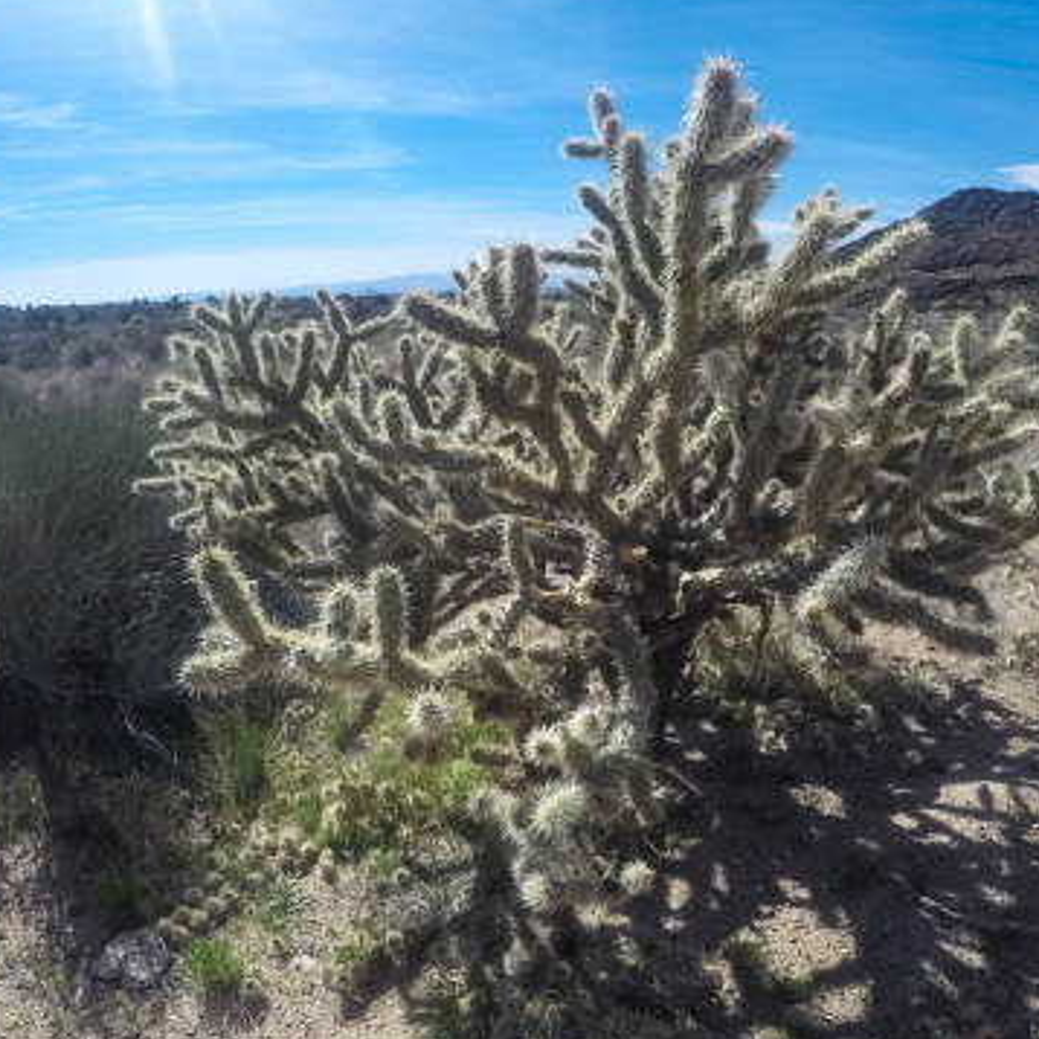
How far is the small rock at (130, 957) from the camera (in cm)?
348.0
